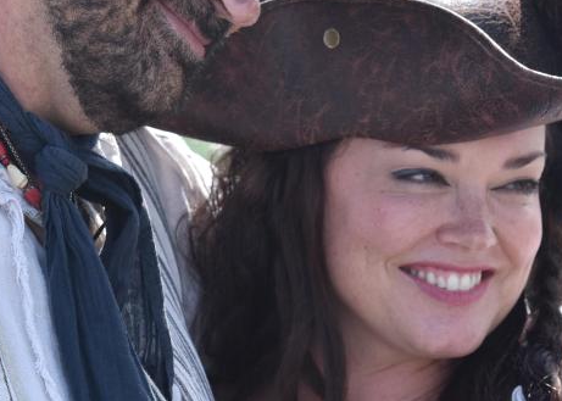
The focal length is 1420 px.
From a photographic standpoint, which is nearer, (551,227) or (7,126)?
(7,126)

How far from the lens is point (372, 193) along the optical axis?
8.60 feet

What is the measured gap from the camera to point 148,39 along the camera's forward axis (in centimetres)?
207

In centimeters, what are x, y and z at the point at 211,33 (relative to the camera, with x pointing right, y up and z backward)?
(-11, 25, -214)

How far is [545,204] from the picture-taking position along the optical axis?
9.50 feet

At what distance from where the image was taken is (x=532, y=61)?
2649mm

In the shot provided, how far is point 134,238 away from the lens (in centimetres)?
217

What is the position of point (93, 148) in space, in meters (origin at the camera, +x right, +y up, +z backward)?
(-0.30, 0.08, -2.25)

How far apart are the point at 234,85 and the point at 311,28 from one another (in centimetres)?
19

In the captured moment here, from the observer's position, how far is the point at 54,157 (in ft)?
6.70

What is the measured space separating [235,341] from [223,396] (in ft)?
0.36

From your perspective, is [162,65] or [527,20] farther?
[527,20]

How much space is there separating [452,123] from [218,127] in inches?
18.3

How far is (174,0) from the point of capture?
6.83 ft

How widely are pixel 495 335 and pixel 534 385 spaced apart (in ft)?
0.62

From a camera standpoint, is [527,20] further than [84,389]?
Yes

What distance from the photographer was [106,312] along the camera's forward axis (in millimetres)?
2010

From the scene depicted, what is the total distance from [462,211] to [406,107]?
0.70 feet

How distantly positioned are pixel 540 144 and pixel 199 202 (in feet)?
2.27

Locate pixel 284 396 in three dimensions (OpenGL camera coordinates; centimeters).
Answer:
(1, -38, -271)

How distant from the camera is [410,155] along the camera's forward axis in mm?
2597
